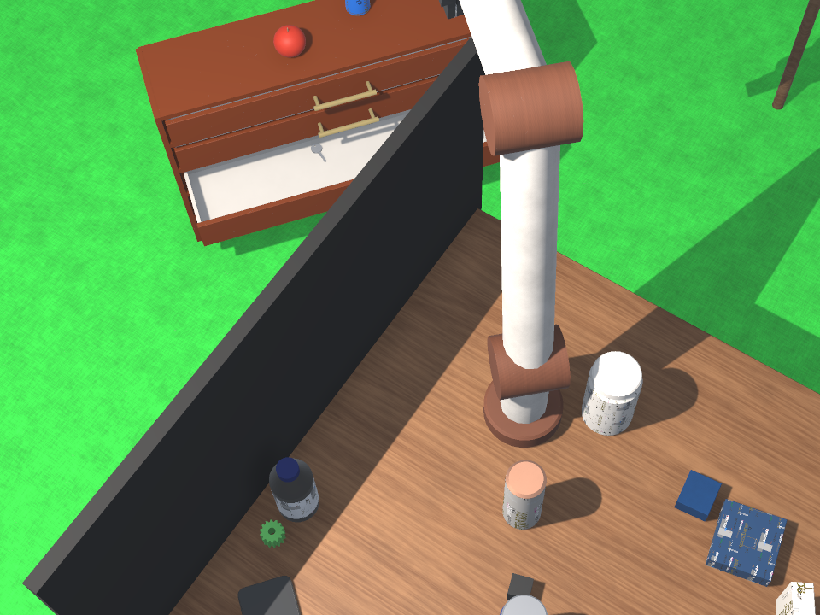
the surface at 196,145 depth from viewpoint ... 2.7 m
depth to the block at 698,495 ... 1.7 m
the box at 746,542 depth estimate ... 1.7 m
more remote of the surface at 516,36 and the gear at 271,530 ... the gear at 271,530
